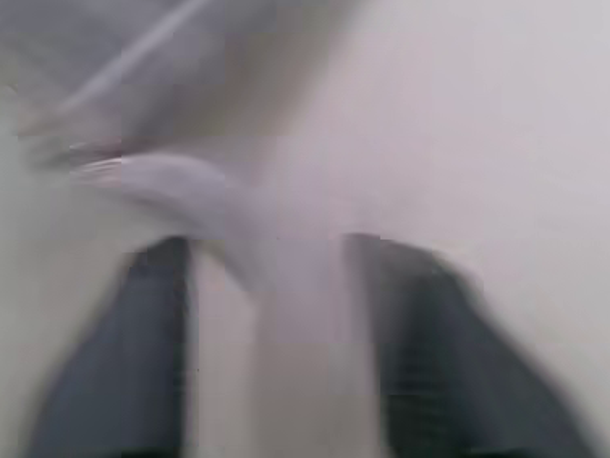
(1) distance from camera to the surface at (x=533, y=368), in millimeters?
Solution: Roughly 75 millimeters.
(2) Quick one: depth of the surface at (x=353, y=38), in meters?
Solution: 0.148 meters from the camera.
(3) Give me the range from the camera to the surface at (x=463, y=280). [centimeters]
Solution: Approximately 8.5 centimeters.
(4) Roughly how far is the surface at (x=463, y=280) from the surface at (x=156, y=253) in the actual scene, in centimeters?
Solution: Roughly 3.9 centimeters.
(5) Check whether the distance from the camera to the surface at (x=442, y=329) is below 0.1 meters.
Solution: yep
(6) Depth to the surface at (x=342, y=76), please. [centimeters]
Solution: Roughly 14.0 centimeters from the viewpoint.
